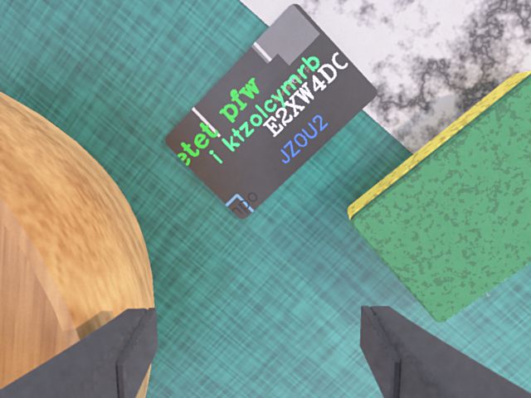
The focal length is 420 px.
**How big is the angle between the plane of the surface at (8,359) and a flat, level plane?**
0 deg

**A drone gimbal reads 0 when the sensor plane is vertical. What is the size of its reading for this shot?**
77 deg

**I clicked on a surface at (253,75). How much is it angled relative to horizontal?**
0 deg

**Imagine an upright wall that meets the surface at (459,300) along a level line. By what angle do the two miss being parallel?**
90 deg

